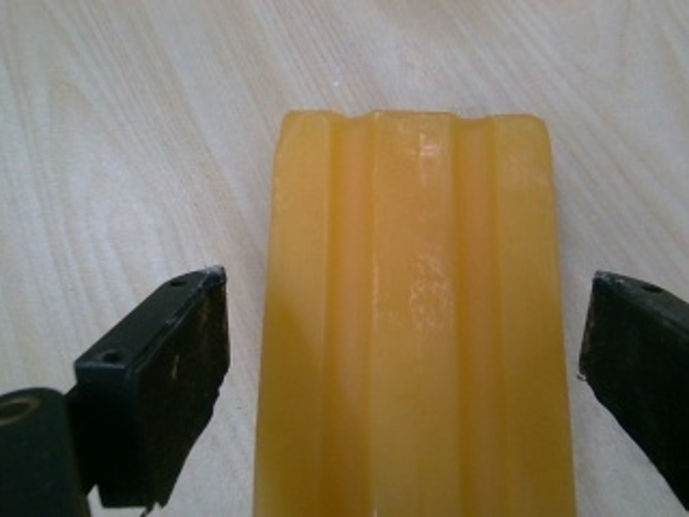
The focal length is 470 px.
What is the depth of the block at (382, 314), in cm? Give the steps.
Real size: about 7.1 cm
Edges: (265, 314), (560, 314)
Size in pixels = 560 - 265 = 295 px
Distance from the camera = focal length * real size / size in pixels = 470 * 7.1 / 295 = 11.3 cm
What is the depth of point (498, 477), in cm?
10.4
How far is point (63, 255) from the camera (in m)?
0.146
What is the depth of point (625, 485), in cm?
12.9
